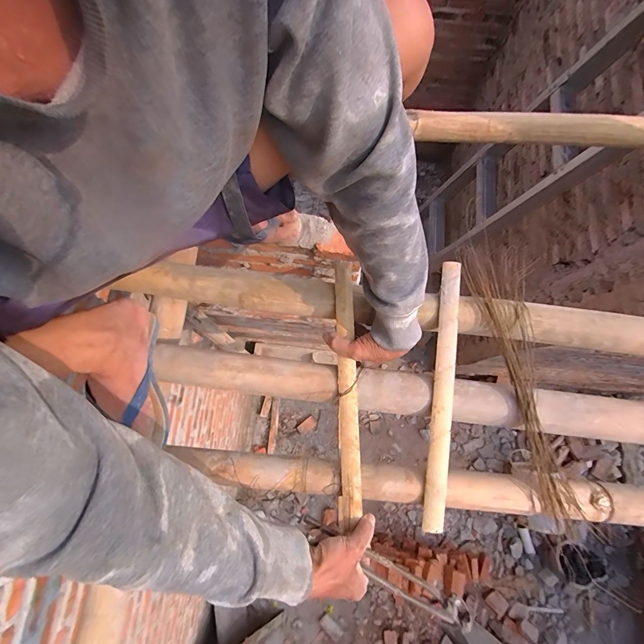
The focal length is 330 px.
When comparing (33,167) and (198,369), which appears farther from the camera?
(198,369)

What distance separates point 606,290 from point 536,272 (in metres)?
0.465

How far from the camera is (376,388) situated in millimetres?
512

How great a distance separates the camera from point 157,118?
21.7cm

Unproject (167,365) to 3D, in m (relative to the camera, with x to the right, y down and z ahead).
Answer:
(-0.248, 0.070, 0.534)

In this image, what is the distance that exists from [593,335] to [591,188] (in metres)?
1.098

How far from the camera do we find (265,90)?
0.252 meters

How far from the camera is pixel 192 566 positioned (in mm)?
289

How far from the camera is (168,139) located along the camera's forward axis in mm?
236

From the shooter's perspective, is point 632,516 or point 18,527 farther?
point 632,516

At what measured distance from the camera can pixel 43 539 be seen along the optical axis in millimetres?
226

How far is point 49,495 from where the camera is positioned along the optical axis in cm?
21.7

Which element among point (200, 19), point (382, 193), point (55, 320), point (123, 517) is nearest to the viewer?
point (200, 19)

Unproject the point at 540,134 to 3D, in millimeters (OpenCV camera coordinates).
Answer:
(474, -407, 722)

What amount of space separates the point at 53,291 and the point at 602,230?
1505 mm

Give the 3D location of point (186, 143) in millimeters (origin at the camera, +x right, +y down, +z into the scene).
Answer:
(-104, -137, 256)

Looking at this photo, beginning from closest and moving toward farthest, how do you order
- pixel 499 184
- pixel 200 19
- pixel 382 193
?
pixel 200 19 → pixel 382 193 → pixel 499 184

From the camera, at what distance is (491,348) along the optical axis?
1870mm

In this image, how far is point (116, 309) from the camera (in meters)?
0.481

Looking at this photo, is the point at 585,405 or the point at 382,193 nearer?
the point at 382,193

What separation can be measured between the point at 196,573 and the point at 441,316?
1.460 ft

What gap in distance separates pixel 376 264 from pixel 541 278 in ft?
4.690

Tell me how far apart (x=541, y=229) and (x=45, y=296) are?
182.2 cm
